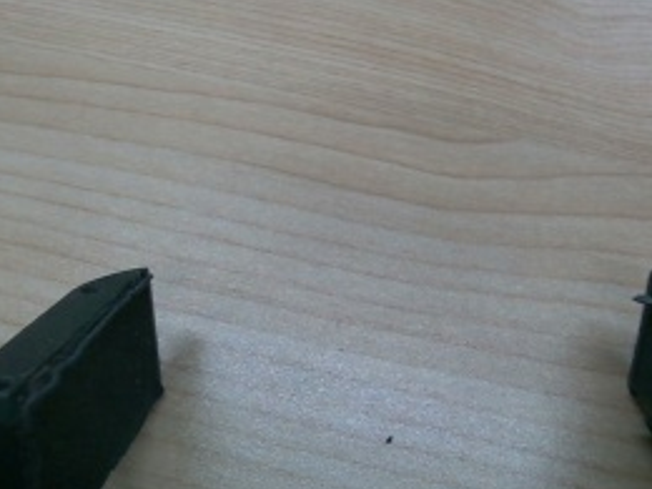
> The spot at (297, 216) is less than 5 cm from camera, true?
No.
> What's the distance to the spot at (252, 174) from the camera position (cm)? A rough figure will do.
12
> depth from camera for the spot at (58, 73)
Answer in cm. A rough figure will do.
14
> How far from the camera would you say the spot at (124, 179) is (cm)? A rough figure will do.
12
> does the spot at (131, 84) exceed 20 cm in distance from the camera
No.
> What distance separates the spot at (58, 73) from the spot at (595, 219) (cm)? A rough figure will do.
13
